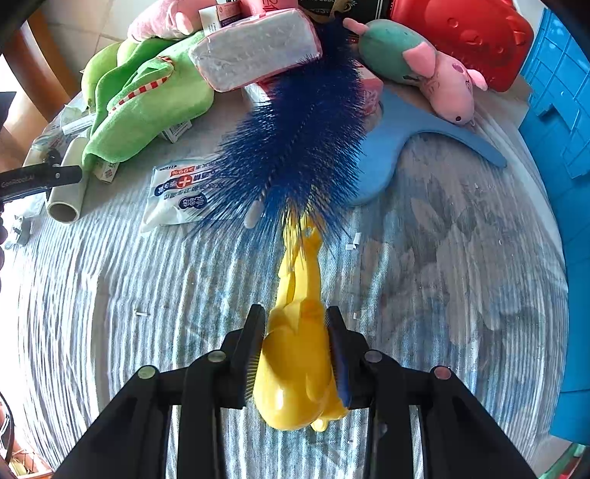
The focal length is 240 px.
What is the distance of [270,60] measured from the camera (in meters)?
0.133

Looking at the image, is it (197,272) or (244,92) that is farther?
(244,92)

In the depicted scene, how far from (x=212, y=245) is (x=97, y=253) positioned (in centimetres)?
12.7

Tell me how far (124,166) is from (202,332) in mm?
205

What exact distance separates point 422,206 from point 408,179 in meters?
0.029

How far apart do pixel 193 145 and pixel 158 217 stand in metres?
0.092

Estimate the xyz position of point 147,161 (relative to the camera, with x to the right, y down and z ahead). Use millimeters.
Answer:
(-154, -84, 204)

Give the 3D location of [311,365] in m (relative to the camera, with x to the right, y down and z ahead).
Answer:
(0.007, 0.050, 0.084)

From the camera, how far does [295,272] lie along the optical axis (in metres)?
0.119

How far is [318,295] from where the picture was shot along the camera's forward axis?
0.110 m

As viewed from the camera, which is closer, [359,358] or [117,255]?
[359,358]

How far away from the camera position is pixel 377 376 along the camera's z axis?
6.3 centimetres

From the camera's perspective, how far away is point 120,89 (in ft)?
0.636

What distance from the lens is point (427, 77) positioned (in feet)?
0.686

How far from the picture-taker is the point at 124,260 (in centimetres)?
16.5

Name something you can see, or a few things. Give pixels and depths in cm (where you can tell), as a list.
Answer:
- pink tissue pack [255, 51]: 12.6 cm
- blue bristle brush [293, 146]
- blue crate [565, 154]

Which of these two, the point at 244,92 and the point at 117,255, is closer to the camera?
the point at 117,255

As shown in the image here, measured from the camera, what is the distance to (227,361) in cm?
7.2
